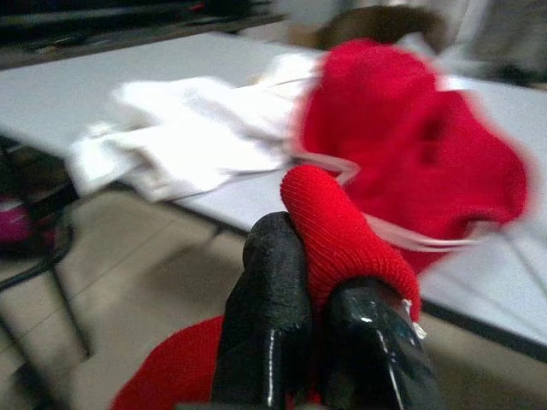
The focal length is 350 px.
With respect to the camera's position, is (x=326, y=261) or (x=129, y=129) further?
(x=129, y=129)

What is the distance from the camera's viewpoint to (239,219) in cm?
29.5

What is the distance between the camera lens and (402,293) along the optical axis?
2.52 inches

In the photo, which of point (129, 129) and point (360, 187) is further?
point (129, 129)

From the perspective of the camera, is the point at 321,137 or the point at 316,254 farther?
the point at 321,137

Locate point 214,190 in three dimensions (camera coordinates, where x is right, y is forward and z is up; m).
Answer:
(-0.056, 0.323, 0.014)

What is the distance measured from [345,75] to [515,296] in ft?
0.87

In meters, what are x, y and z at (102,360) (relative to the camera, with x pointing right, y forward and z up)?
(-0.424, 0.858, -0.374)

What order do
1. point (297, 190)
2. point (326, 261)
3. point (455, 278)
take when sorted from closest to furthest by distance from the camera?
1. point (326, 261)
2. point (297, 190)
3. point (455, 278)

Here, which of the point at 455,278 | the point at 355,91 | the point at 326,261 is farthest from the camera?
the point at 355,91

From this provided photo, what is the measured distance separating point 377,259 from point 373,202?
224 millimetres

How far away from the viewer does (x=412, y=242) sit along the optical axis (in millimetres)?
248

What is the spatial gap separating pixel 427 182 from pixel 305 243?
231 mm

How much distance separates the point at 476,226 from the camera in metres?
0.27

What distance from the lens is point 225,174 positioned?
334 millimetres

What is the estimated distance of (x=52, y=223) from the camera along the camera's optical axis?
750 mm

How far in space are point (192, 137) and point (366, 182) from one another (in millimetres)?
171

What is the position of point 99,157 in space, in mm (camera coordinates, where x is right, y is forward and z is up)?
(-173, 344, 48)

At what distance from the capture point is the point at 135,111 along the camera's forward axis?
15.10 inches

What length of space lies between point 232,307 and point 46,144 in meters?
0.43

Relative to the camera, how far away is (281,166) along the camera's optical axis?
0.36m

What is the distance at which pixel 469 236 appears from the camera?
0.26 m

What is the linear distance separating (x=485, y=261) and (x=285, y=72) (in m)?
0.32
